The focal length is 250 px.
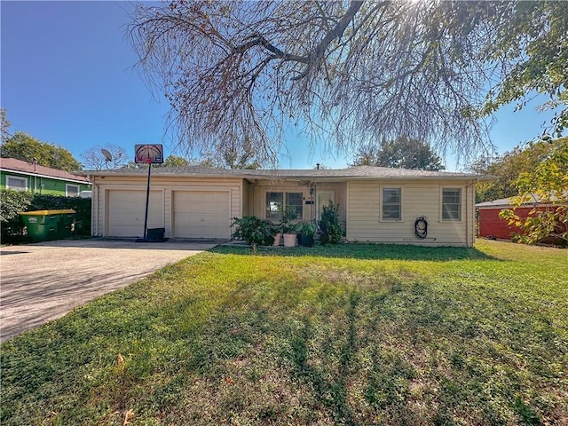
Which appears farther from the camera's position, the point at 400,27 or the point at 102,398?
the point at 400,27

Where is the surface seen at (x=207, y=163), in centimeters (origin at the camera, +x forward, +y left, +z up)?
(377, 115, 74)

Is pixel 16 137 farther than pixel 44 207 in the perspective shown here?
Yes

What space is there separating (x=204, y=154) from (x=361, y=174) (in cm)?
733

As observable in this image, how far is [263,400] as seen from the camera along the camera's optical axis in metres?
1.70

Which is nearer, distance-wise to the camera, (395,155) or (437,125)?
(437,125)

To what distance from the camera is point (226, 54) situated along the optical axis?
10.5ft

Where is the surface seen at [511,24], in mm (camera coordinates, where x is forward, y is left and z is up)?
(2348, -2129, 1764)

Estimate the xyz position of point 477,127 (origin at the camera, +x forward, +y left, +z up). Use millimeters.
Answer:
(2846, -2189, 971)

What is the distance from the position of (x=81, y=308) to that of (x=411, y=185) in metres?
9.83

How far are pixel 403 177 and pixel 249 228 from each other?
5.66 meters

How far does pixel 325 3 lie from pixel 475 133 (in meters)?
2.33

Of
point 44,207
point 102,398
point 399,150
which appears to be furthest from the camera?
point 44,207

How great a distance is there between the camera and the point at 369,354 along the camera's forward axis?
2248mm

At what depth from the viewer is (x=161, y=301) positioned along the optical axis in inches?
131

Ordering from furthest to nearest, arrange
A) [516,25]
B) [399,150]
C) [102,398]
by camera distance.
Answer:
[399,150] → [516,25] → [102,398]

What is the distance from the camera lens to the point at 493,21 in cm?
245

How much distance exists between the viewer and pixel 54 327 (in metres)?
2.57

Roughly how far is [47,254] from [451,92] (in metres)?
9.15

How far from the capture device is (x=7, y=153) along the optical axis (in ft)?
75.2

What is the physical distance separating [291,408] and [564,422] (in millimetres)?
1729

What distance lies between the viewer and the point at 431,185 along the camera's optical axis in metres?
9.33

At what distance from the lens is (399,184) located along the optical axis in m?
9.41
